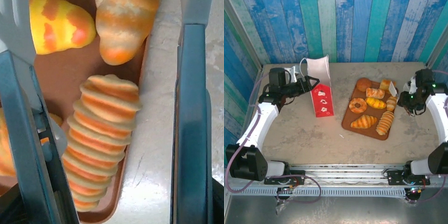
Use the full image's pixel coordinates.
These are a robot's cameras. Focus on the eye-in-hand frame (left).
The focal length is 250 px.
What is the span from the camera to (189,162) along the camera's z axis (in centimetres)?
6.7

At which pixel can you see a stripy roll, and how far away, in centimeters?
[129, 5], 20.9 centimeters

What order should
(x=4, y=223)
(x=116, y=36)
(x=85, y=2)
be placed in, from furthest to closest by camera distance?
(x=85, y=2) > (x=116, y=36) > (x=4, y=223)

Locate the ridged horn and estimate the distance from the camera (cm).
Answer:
(98,136), 23.2 cm

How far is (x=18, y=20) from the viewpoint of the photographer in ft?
0.305

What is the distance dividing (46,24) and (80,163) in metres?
0.138

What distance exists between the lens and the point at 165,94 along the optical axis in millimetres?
259

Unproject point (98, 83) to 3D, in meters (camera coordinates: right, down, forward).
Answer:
(-0.012, -0.027, 0.231)

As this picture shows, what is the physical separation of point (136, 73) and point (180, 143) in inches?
7.72

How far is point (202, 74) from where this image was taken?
0.232ft

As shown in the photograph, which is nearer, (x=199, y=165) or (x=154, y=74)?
(x=199, y=165)

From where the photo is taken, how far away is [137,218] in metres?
0.290

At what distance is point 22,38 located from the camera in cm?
9.3

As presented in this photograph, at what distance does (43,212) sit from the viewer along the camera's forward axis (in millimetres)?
70

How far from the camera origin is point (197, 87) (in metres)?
0.070

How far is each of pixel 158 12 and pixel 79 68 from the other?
0.103 meters

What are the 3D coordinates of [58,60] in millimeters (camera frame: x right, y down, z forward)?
(-60, -59, 274)

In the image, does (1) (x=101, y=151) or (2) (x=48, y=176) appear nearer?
(2) (x=48, y=176)

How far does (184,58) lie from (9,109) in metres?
0.057
